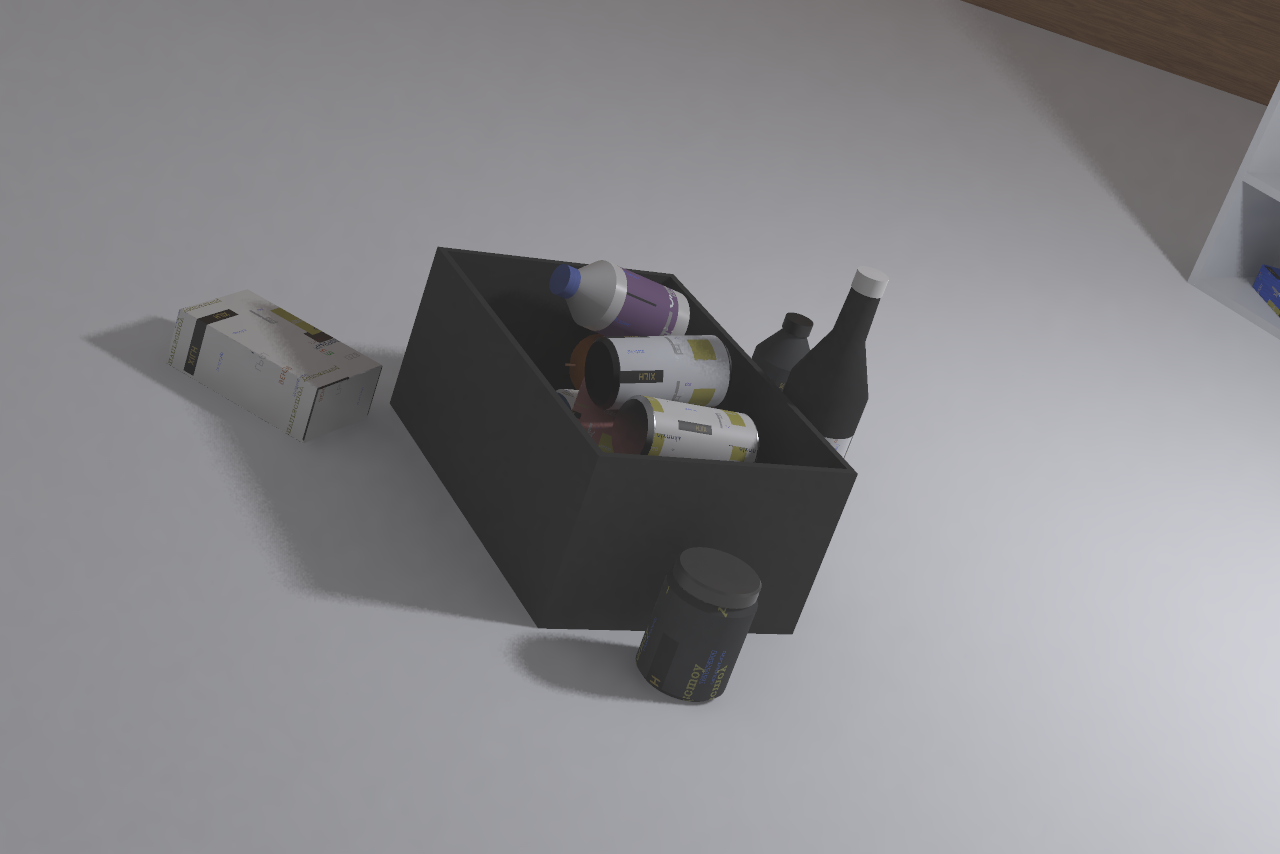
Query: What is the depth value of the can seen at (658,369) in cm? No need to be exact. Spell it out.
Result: Two hundred seven centimetres.
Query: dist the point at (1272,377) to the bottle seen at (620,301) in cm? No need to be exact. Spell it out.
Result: One hundred thirty-four centimetres.
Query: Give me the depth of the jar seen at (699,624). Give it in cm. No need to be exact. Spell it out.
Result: One hundred eighty-eight centimetres.
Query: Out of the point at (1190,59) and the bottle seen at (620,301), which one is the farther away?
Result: The point at (1190,59).
